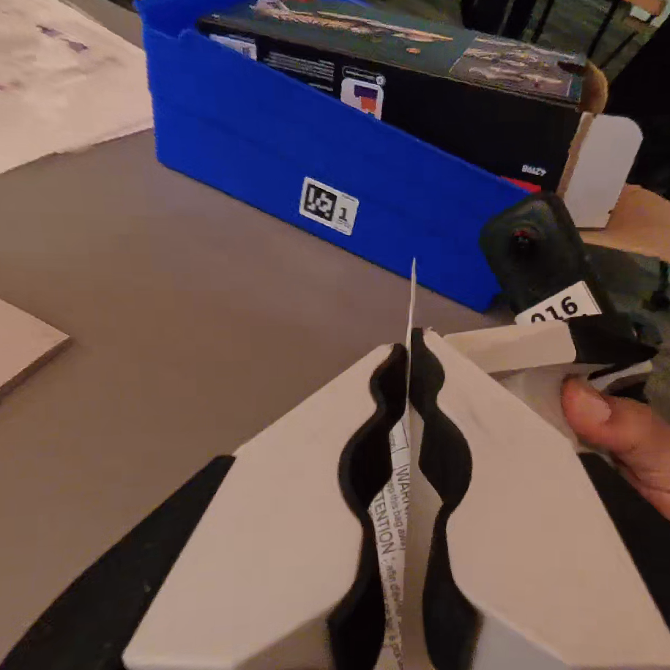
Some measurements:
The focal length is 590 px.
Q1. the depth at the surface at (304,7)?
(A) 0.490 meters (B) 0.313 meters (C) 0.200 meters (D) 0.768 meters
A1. A

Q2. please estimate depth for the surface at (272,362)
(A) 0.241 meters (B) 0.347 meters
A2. B

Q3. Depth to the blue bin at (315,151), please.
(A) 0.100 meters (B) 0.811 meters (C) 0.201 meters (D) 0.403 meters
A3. D

